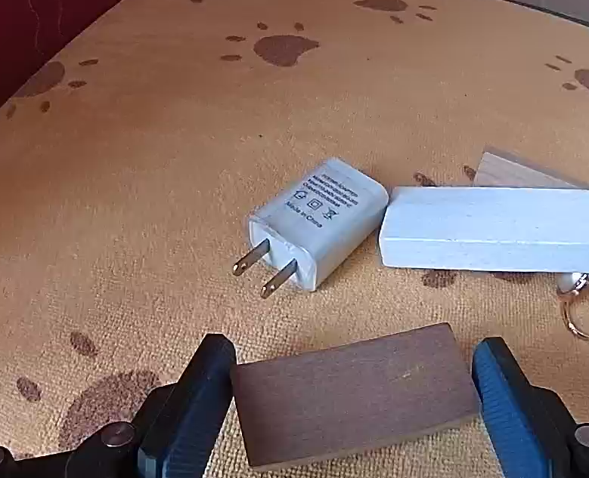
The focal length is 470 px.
Along the viewing direction, how far away is the point at column 144, row 161 (metres)? Return JSON.
Answer: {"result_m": 0.203}
Along the viewing direction, how far away is the point at column 534, row 118 (metres)? Return JSON.
Answer: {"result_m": 0.231}
Along the viewing direction, how far away is the point at column 261, row 148 (metres)? Return JSON.
Answer: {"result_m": 0.208}
Along the viewing direction, how far away is the point at column 196, row 63 (metres)? Return JSON.
Answer: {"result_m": 0.260}
Along the viewing direction, how far away is the point at column 382, row 470 (metres)? Return JSON.
Answer: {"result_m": 0.120}
Along the viewing direction, how far away is the point at column 162, row 201 (metres)? Return JSON.
Answer: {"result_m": 0.187}
depth of the point at column 423, row 169
Answer in metres. Return JSON.
Answer: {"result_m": 0.200}
How far is it from the point at column 144, row 161 over to the point at column 382, row 470 (metres)? Return JSON.
Answer: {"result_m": 0.160}
